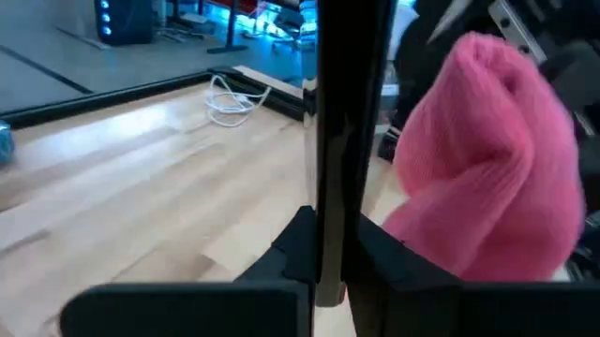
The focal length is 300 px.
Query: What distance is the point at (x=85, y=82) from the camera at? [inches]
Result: 107.6 inches, roughly.
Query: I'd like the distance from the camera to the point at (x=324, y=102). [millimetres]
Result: 60 millimetres or so.
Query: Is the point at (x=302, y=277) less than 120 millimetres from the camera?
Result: Yes.
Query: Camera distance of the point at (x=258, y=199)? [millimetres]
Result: 420 millimetres.
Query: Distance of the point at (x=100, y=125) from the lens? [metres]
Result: Approximately 0.484 metres.
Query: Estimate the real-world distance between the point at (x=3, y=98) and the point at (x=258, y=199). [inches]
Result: Just about 114.3 inches.
